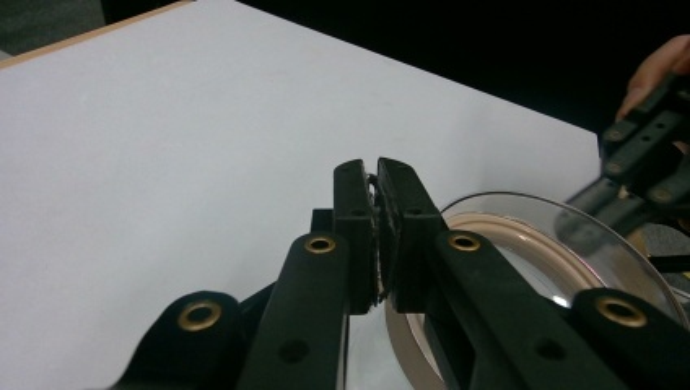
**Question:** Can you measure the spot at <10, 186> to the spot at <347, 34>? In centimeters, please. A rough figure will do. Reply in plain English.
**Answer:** The spot at <347, 34> lies at a distance from the spot at <10, 186> of about 49 centimeters.

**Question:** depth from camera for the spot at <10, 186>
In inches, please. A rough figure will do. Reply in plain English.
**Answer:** The range from the camera to the spot at <10, 186> is 8 inches.

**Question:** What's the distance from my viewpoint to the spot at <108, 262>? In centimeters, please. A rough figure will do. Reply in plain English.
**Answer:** Along the camera's viewing axis, the spot at <108, 262> is 19 centimeters out.

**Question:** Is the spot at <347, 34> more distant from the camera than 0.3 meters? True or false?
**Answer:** true

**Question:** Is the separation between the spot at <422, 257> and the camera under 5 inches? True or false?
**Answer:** true

